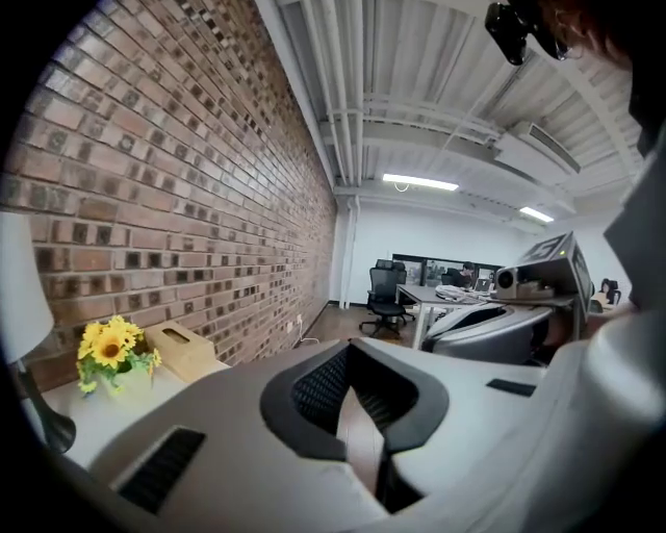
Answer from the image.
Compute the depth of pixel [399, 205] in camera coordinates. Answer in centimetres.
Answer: ~335cm.
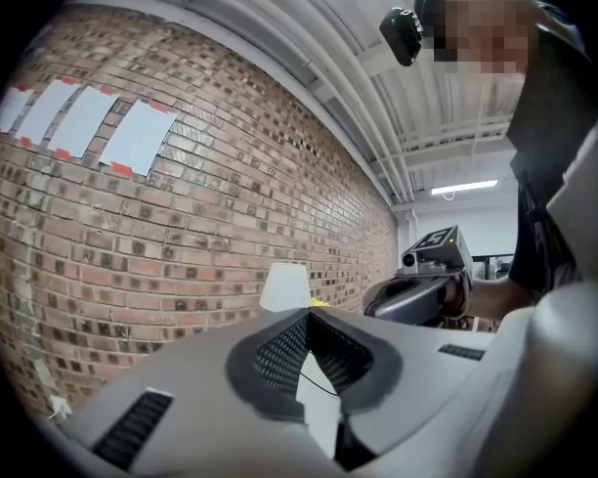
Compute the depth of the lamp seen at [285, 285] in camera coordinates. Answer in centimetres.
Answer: ~52cm.
